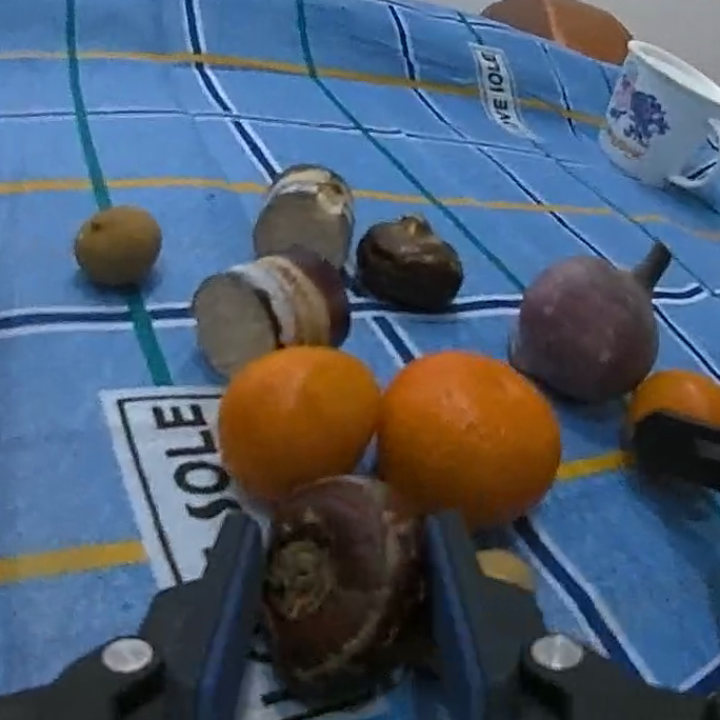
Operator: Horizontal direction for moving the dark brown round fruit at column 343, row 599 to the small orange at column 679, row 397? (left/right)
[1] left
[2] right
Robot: 2
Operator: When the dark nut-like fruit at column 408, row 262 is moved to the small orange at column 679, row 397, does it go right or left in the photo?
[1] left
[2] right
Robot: 2
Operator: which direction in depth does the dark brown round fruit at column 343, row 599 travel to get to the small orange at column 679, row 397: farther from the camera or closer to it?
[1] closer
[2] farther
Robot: 2
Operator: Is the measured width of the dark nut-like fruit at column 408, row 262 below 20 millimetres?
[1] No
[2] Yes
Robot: 1
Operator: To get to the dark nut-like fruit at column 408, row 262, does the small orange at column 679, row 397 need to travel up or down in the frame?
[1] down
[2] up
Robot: 2
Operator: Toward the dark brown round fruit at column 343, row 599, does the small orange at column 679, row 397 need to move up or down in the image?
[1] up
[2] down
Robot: 2
